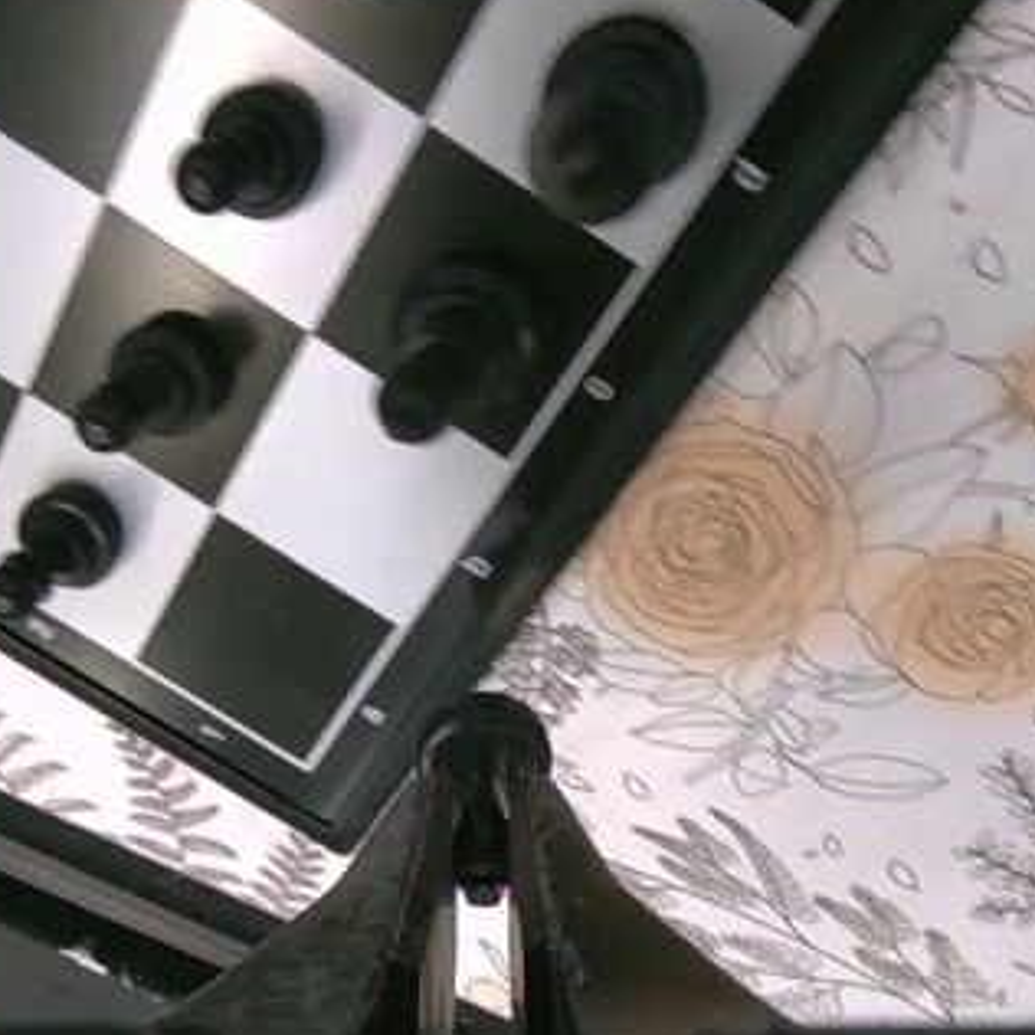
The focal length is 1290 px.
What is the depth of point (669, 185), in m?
0.153
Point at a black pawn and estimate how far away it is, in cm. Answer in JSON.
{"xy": [257, 158], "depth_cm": 14.8}
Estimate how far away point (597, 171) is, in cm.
11.4
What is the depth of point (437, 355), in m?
0.146
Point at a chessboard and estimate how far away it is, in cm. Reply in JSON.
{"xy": [204, 257], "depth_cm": 16.8}
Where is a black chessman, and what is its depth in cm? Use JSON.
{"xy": [620, 126], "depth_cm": 11.6}
